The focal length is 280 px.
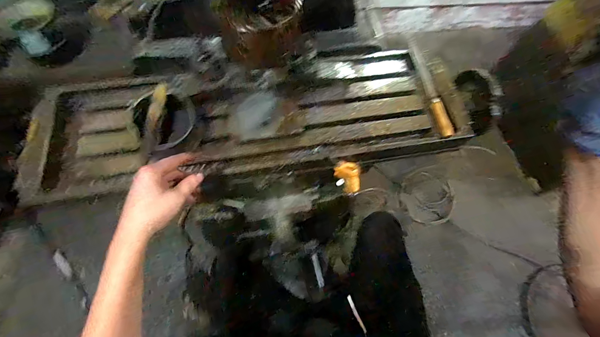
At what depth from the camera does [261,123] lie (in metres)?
0.513

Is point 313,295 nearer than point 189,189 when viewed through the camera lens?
No

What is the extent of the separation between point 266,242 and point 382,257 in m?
0.284

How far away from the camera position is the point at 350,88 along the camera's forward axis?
0.579m

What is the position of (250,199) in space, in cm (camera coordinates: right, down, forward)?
(-11.1, 6.9, 63.7)

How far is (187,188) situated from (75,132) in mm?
296

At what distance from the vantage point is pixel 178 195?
0.366 meters

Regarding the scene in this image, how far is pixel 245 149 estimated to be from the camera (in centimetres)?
49.9

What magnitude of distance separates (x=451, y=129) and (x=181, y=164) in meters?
0.477

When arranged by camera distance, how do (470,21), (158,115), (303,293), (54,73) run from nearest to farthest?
(158,115) < (303,293) < (54,73) < (470,21)

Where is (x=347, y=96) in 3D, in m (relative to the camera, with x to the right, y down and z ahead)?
(0.097, -0.148, 0.576)

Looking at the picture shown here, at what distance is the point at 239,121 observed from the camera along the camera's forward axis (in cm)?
51.9

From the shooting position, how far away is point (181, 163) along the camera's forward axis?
0.383 metres

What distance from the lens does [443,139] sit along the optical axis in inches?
21.02

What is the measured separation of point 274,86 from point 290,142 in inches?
4.37

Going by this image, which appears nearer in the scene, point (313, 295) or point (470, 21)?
point (313, 295)

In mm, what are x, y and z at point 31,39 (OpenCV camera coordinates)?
(-977, -471, 1029)

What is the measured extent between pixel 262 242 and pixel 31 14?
119.9cm

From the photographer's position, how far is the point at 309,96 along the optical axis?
55.2cm

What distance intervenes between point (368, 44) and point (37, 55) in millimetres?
1218

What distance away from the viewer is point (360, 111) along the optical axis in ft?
1.866

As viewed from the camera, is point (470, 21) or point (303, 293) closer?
point (303, 293)

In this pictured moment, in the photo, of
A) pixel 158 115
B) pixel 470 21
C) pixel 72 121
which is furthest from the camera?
pixel 470 21
